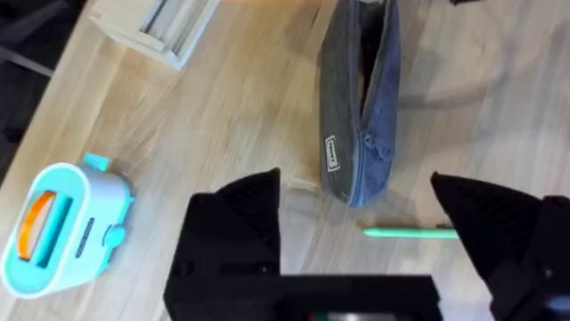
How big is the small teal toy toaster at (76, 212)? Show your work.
Actual size ≈ 14.5 cm
Edges: (43, 294), (99, 156)
Size in pixels = √((99 − 43)² + (294 − 156)²) = 149 px
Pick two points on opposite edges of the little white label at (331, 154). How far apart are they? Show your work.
Actual size ≈ 3.6 cm
Edges: (329, 137), (334, 170)
Size in pixels = √((334 − 329)² + (170 − 137)²) = 33 px
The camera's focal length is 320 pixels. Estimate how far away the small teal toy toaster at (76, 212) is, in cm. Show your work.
Distance = focal length × actual size ÷ size in pixels = 320 × 14.5 ÷ 149 = 31.1 cm
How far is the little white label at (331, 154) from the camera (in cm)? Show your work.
Distance = focal length × actual size ÷ size in pixels = 320 × 3.6 ÷ 33 = 34.9 cm
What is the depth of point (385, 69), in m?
0.338
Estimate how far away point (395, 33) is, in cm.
36.5
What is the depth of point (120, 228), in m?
0.380
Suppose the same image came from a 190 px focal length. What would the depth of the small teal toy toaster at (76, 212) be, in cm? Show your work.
Distance = focal length × actual size ÷ size in pixels = 190 × 14.5 ÷ 149 = 18.5 cm
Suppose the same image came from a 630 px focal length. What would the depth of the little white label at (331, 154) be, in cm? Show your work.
Distance = focal length × actual size ÷ size in pixels = 630 × 3.6 ÷ 33 = 68.7 cm
